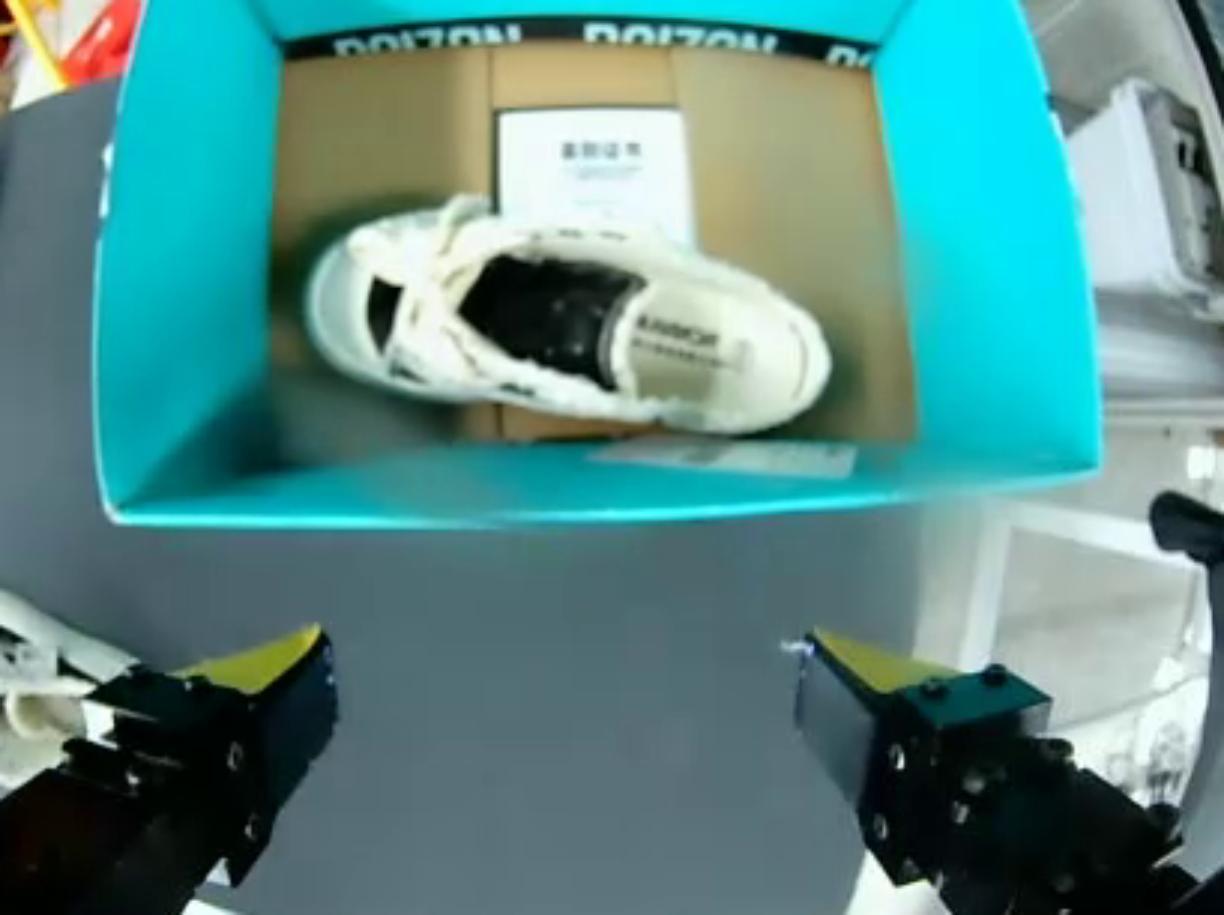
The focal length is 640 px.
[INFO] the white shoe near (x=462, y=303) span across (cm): 7.9
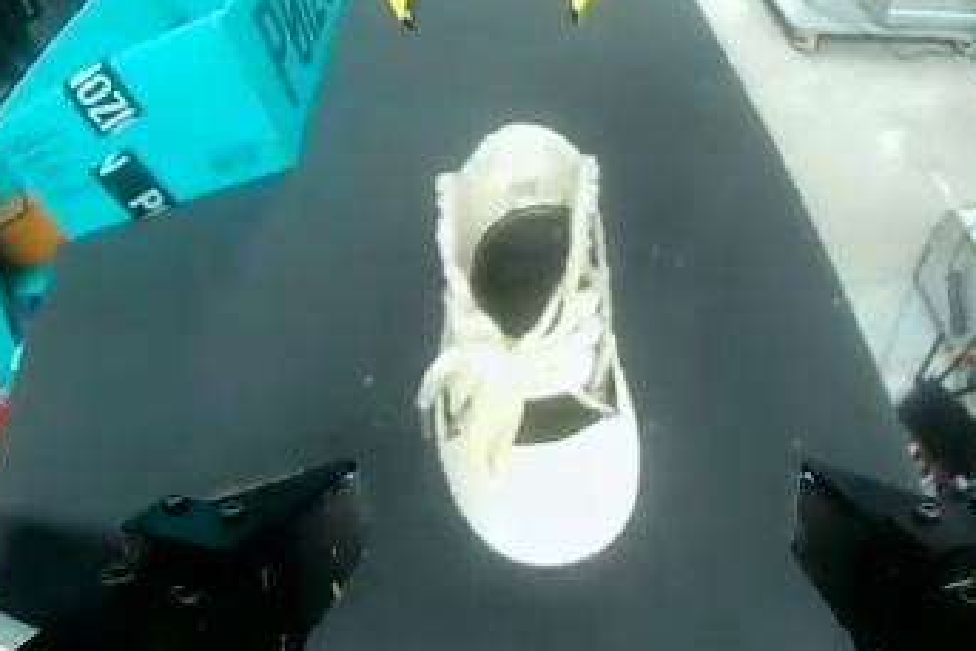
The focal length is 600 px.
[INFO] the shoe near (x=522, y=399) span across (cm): 7.9
